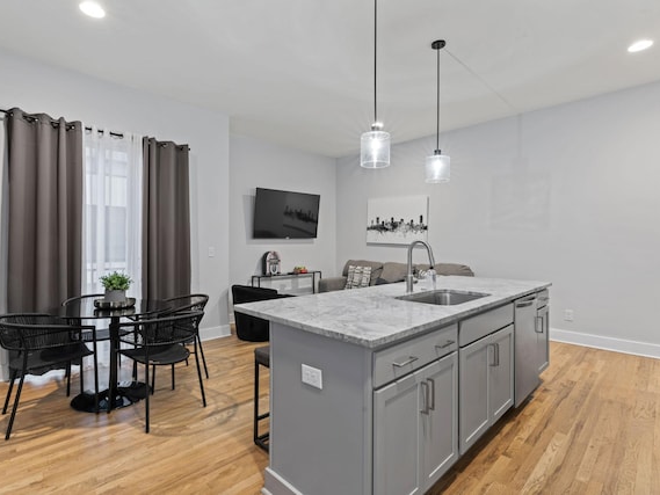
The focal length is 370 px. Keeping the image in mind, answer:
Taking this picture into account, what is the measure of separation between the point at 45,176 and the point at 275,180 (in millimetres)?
3335

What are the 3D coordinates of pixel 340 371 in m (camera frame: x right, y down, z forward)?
(0.04, 0.50, 1.50)

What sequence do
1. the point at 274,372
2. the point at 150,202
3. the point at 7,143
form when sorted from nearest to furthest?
the point at 274,372, the point at 7,143, the point at 150,202

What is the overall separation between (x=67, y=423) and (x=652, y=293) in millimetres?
5324

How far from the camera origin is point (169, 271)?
4048 millimetres

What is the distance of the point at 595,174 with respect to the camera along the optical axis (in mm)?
4254

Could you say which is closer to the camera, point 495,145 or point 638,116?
point 638,116

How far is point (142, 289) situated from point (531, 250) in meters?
4.59

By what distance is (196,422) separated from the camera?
2.51 metres

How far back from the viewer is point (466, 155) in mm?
5324

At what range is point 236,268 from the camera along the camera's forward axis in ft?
18.3

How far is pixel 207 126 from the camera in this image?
4.52 metres

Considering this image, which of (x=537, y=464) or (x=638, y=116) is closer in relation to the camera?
(x=537, y=464)

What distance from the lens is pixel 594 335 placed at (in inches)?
169

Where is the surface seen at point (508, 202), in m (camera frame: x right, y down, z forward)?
(2.32, -0.59, 4.93)

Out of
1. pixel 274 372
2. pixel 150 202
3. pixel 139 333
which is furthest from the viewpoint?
pixel 150 202

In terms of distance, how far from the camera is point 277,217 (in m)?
6.01

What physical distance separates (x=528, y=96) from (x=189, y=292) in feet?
14.4

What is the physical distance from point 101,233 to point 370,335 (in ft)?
10.8

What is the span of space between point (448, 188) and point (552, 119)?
1.51 meters

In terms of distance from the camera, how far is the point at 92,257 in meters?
3.54

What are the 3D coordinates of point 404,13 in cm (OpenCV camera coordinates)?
(52, -163, 262)

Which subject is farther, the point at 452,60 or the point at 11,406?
the point at 452,60
